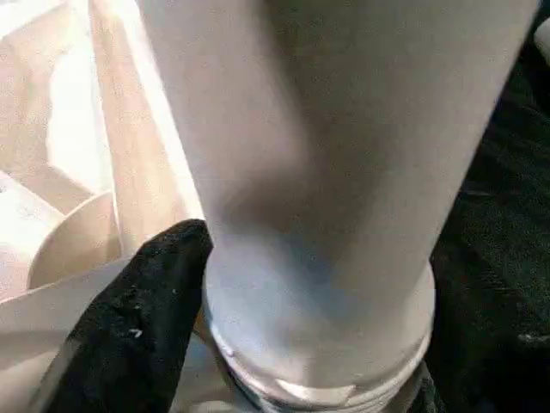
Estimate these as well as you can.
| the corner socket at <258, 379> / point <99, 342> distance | 1.3 inches. |
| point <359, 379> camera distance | 2.8 inches. |
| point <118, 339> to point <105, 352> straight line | 0.1 inches. |
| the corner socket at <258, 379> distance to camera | 2.8 inches. |
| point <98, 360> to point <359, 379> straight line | 2.0 inches. |
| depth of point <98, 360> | 2.3 inches. |
